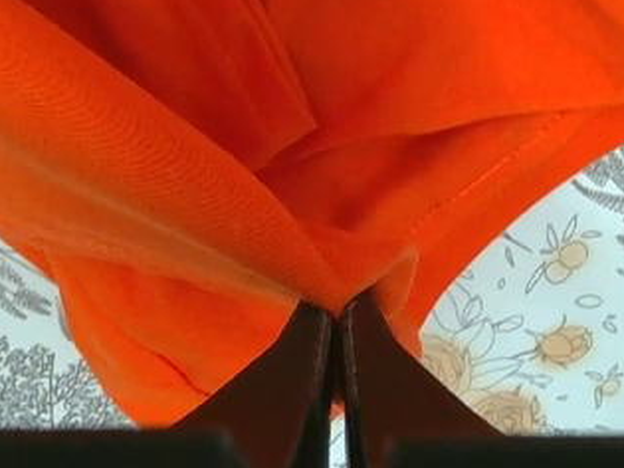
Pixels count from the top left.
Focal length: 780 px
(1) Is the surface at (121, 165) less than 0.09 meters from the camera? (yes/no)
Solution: no
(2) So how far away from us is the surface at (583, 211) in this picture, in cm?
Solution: 25.5 centimeters
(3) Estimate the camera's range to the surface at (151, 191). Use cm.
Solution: 15.3 centimeters
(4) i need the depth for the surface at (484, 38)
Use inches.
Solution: 8.3 inches
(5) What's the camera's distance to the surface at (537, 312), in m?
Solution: 0.274 meters
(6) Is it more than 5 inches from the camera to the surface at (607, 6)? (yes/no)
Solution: yes
